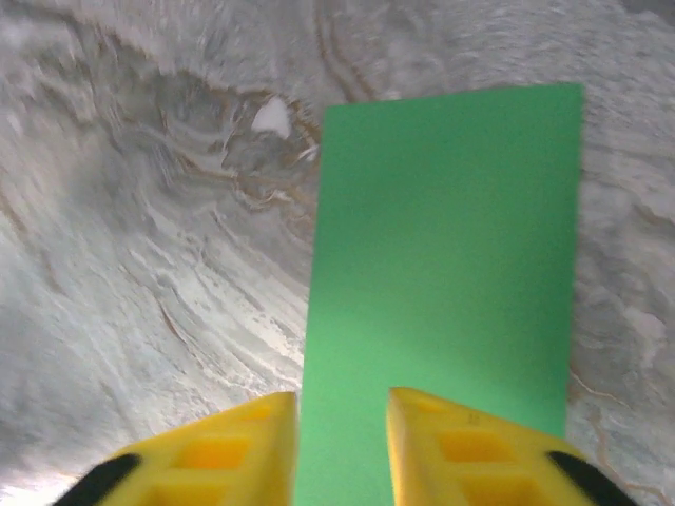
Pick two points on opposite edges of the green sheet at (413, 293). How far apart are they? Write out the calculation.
Actual size ≈ 9.8 cm
Endpoints: (311, 287), (571, 303)
Size in the image = sqrt((571 - 311)^2 + (303 - 287)^2) = 260 px
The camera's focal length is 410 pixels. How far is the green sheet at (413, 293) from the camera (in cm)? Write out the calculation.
Distance = focal length * actual size / size in the image = 410 * 9.8 / 260 = 15.5 cm
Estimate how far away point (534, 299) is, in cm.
14.3
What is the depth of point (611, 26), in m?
0.14
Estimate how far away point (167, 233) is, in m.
0.21
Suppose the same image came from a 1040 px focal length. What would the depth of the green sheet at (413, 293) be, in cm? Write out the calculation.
Distance = focal length * actual size / size in the image = 1040 * 9.8 / 260 = 39.2 cm
